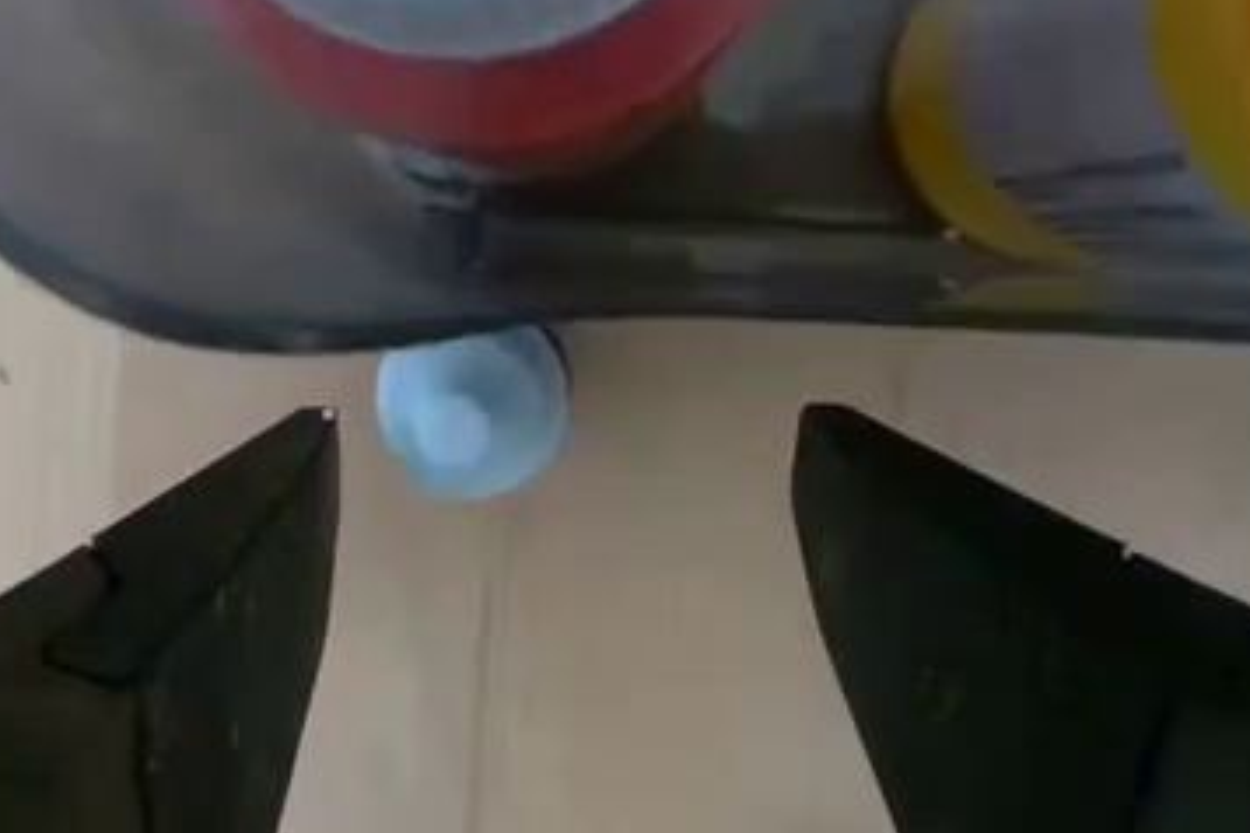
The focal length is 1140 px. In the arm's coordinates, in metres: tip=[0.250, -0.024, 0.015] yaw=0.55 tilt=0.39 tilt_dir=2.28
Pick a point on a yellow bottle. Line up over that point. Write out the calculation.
Yellow bottle: pixel (1244, 71)
Where the gripper would land: (573, 437)
Error right in the picture ≈ 0.037 m
Error up in the picture ≈ 0.029 m
Picture right, in the arm's axes = (cos(yaw), sin(yaw)) = (cos(0.55), sin(0.55)) = (0.853, 0.523)
Picture up, in the arm's axes = (-sin(yaw), cos(yaw)) = (-0.523, 0.853)
Move = error right · picture right + error up · picture up = 0.037 · (0.853, 0.523) + 0.029 · (-0.523, 0.853) = (0.016, 0.044) m
Target = tip + move = (0.250, -0.024) + (0.016, 0.044) = (0.266, 0.020) m
Length of the move = √(0.016² + 0.044²) = 0.047 m
Already lined up (within 0.02 m)? 0.047 ≥ 0.02, so no
